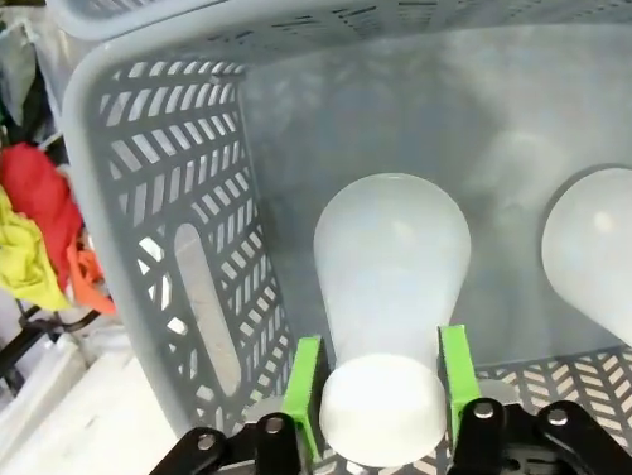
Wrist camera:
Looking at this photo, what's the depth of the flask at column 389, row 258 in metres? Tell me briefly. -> Around 0.183 m.
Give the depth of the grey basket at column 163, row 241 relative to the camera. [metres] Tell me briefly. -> 0.170 m.
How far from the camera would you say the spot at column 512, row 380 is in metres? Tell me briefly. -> Maybe 0.257 m.
